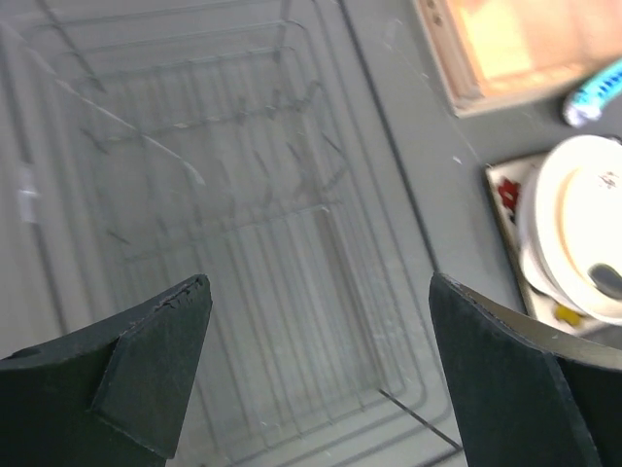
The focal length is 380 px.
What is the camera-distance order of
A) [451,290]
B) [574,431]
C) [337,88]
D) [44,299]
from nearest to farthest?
[574,431] < [451,290] < [44,299] < [337,88]

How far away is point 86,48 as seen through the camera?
366 mm

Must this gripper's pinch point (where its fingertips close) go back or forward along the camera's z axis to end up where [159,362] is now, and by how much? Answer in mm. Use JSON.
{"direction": "back", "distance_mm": 45}

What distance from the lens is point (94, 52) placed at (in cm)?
36.7

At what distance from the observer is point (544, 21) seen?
48.9cm

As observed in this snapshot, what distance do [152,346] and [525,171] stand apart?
45.1cm

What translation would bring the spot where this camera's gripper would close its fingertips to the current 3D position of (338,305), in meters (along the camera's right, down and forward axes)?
(0.021, 0.052, 0.227)

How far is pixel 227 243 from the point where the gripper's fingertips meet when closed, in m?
0.231

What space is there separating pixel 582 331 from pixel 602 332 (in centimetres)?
4.3

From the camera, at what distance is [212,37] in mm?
395

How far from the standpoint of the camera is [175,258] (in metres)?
0.351

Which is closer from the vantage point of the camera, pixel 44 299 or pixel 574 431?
pixel 574 431

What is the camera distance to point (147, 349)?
0.318 feet

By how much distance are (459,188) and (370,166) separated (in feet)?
0.350

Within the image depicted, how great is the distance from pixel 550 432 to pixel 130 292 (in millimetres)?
341

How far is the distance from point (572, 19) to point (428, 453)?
0.567 m

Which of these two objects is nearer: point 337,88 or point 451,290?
point 451,290

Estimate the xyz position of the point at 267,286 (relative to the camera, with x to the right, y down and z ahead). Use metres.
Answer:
(-0.046, 0.050, 0.365)

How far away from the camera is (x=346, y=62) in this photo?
42.4cm

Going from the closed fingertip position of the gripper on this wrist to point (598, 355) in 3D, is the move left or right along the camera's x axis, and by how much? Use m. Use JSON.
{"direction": "right", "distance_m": 0.052}

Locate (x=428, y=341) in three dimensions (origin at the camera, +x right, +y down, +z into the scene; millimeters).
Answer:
(116, 110, 391)

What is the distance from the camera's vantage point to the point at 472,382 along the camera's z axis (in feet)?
0.347

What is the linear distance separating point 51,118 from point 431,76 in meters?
0.402

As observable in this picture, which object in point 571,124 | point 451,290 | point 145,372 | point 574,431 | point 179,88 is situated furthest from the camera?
point 571,124

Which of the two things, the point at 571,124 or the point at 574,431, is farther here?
the point at 571,124

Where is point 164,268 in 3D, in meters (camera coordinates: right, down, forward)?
(-0.139, 0.031, 0.348)

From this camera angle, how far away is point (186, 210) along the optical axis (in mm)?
361
